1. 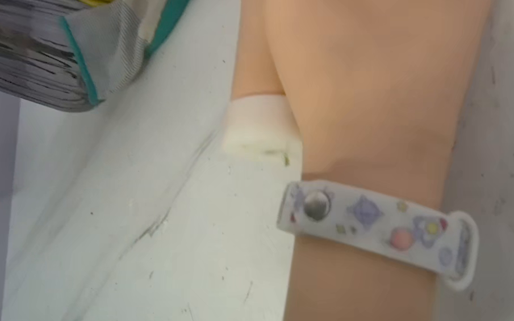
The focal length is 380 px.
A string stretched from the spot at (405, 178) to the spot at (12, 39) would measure 344 mm.
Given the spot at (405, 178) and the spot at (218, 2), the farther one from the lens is the spot at (218, 2).
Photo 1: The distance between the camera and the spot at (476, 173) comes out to 132 mm.
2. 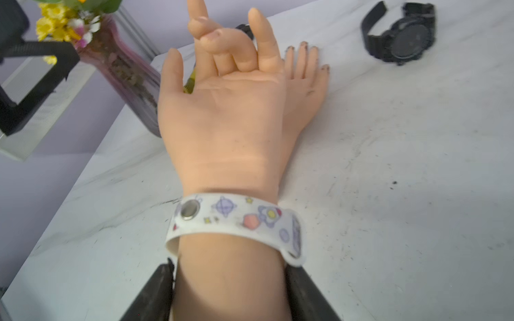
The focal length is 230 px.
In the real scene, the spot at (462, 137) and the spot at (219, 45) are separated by 251 mm, point to point.
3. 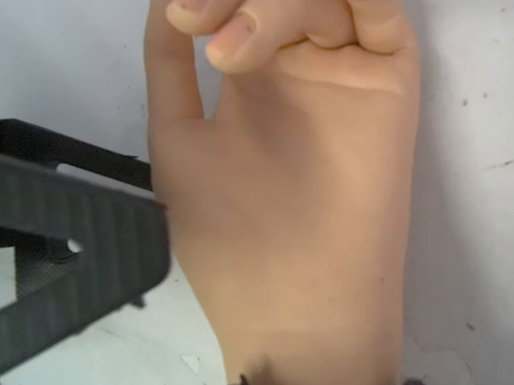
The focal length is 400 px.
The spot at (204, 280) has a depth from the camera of 113 mm.
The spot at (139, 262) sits 79 mm from the camera.
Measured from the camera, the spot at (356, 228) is 96 mm away.
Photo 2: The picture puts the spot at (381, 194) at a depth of 254 mm.
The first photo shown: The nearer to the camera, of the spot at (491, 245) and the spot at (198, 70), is the spot at (491, 245).
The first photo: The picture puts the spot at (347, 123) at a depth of 120 mm.
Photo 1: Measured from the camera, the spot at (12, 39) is 338 mm away.
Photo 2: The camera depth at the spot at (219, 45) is 143 mm.
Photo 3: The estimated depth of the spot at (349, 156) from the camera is 103 mm.
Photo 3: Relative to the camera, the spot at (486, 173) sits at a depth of 114 mm.
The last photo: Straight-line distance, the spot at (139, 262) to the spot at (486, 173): 101 mm.
